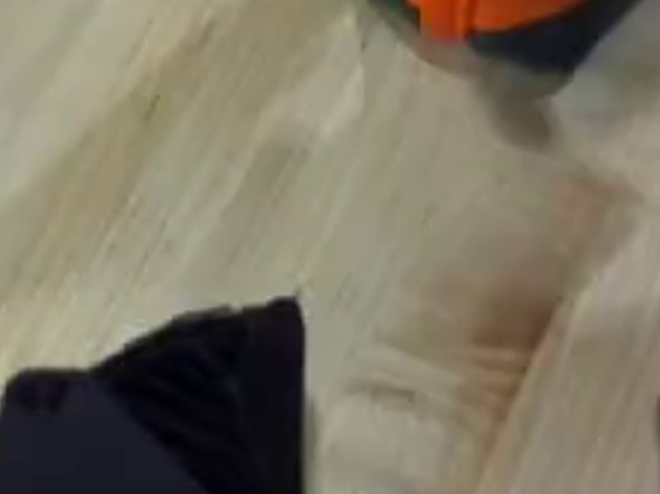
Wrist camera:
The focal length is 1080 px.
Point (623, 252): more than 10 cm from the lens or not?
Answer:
Yes
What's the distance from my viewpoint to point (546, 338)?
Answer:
32.3 cm, roughly.
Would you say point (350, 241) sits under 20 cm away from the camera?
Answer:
No
